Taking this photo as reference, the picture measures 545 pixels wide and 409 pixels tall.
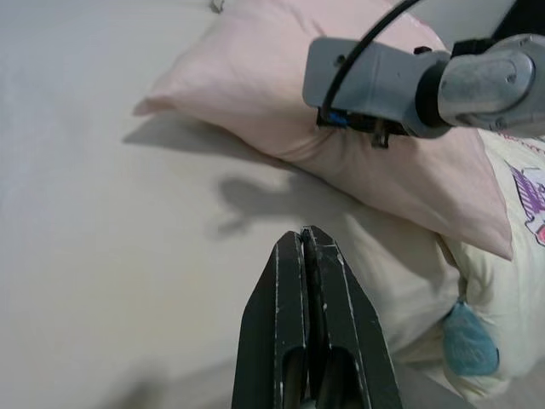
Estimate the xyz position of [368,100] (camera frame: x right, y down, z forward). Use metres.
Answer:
(0.066, -0.074, 0.246)

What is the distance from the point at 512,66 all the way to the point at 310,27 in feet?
0.817

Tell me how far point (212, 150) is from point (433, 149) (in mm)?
229

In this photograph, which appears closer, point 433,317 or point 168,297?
point 168,297

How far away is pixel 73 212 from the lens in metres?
0.303

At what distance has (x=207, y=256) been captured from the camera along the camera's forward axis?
304 mm

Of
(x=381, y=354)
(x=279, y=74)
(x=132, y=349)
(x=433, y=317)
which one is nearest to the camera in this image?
(x=381, y=354)

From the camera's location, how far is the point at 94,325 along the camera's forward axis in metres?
0.246

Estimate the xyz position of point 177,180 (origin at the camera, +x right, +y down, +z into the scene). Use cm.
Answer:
(-10.0, -2.5, 35.5)

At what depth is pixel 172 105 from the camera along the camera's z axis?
0.350m

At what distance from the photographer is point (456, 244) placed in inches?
15.27

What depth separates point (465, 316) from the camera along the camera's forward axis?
401mm

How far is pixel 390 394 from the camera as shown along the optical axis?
60mm

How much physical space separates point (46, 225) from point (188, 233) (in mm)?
116

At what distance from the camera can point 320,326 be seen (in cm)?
7.1

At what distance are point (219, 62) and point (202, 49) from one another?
0.096 ft

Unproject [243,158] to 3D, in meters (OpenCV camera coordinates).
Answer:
(-0.037, -0.053, 0.394)

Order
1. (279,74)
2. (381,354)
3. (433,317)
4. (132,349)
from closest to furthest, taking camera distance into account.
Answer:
(381,354)
(132,349)
(279,74)
(433,317)

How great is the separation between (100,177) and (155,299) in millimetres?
144

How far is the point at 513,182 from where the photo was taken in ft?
1.855

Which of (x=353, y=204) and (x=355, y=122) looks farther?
(x=353, y=204)

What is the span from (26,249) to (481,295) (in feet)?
1.472

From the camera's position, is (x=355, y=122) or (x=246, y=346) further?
(x=355, y=122)
